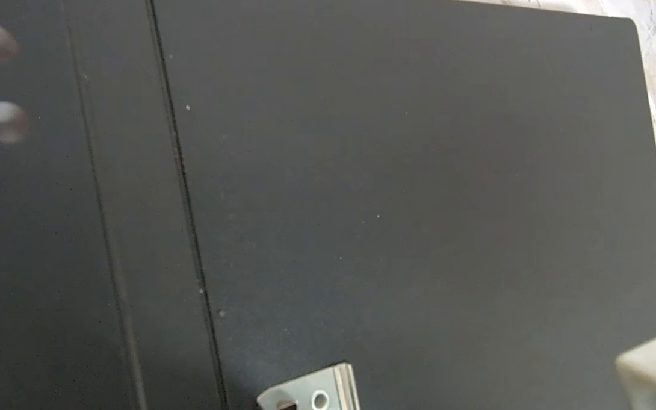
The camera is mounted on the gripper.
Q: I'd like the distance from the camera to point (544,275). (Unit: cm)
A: ~17.6cm
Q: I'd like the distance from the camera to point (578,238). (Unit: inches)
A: ~7.7in
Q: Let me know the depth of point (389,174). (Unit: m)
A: ~0.136m
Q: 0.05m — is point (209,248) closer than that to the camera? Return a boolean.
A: false
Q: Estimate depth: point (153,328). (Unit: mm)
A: ~85mm
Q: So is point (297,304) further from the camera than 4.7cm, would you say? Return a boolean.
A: true
